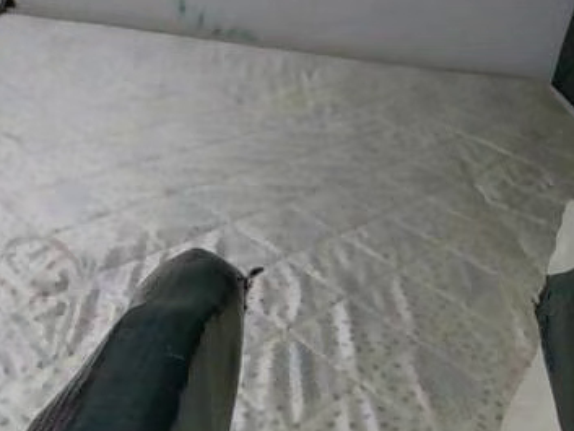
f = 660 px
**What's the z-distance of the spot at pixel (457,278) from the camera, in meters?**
0.790 m

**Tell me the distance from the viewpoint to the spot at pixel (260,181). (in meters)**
0.938 m

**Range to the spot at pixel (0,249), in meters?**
0.740 m

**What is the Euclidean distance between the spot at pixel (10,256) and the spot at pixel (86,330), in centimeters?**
15.1 cm

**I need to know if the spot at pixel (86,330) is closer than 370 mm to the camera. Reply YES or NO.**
NO

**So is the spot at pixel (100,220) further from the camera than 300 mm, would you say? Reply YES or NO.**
YES

